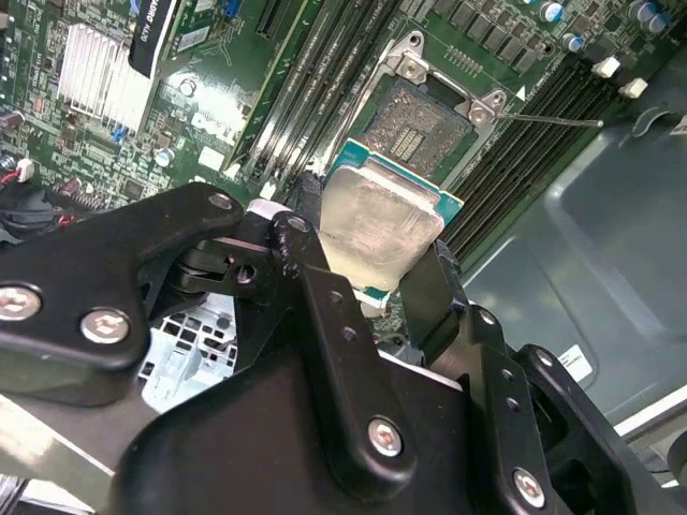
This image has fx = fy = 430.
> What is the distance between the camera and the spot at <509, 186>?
10.2 inches
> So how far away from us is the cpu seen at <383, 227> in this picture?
5.7 inches
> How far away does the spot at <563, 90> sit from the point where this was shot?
8.9 inches
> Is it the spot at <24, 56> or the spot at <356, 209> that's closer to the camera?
the spot at <356, 209>
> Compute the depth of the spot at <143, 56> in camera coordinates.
6.3 inches
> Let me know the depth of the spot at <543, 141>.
9.6 inches
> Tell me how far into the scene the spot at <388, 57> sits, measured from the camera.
8.7 inches
